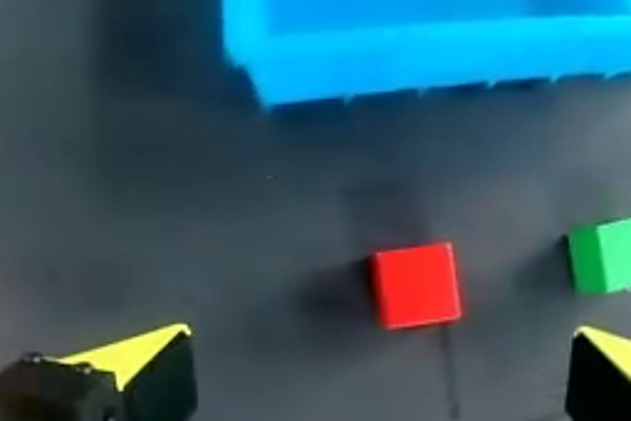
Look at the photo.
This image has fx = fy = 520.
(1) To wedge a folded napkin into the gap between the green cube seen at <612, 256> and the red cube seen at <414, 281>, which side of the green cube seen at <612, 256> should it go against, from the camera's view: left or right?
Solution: Left
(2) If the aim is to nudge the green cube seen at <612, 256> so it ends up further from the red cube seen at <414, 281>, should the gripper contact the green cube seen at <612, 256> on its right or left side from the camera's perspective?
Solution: Left
